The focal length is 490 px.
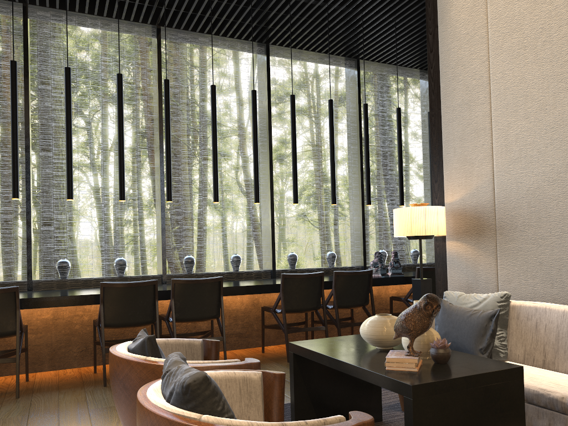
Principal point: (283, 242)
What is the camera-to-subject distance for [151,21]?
6155mm

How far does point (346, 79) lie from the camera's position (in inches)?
304

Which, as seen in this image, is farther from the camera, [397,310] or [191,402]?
[397,310]

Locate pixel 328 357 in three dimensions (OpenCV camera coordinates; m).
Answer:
(0.21, 0.55, 2.32)

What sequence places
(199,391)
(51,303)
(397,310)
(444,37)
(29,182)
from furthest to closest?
(397,310) → (29,182) → (51,303) → (444,37) → (199,391)

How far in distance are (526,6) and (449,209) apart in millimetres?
1424

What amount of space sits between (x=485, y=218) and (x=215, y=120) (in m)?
3.03

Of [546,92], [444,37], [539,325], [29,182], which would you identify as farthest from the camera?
[29,182]

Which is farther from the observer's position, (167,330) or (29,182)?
(29,182)

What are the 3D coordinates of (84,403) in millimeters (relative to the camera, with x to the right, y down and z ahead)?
(-1405, 1135, 3451)

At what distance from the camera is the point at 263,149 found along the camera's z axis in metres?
6.97

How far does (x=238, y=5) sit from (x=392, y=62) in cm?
288

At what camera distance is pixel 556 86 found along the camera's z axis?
9.60 feet

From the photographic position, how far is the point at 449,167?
3733 millimetres

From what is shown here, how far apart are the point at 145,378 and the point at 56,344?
298cm

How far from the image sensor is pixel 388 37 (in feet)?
22.1

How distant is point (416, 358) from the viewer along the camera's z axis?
2.00 m

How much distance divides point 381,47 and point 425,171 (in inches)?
88.7

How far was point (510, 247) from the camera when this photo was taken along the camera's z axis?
324 cm

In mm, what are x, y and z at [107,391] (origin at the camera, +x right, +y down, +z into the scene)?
(-1349, 1140, 3750)

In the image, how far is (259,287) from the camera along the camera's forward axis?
5020mm

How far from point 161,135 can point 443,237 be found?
3.89 m

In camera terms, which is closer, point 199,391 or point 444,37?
point 199,391
